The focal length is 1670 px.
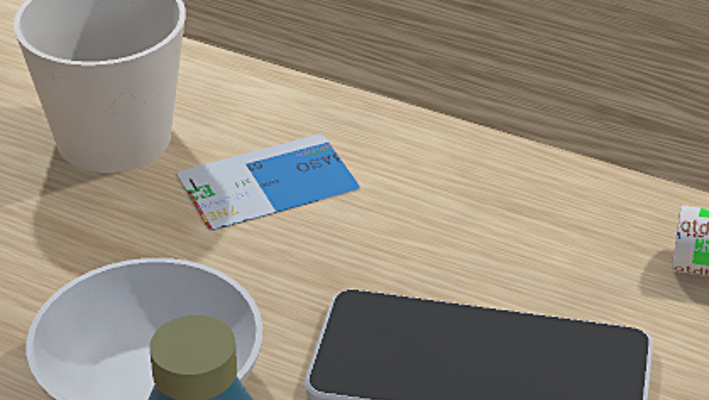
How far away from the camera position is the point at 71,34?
922 mm

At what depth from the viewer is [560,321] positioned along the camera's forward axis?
79.9 centimetres

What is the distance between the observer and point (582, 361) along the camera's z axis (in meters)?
0.78

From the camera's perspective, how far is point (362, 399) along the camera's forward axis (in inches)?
29.91

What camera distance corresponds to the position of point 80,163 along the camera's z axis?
90.5 cm

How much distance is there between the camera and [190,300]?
31.53 inches

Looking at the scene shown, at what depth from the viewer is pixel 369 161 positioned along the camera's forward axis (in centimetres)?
91.1

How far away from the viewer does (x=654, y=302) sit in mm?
821

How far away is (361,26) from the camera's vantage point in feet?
7.95
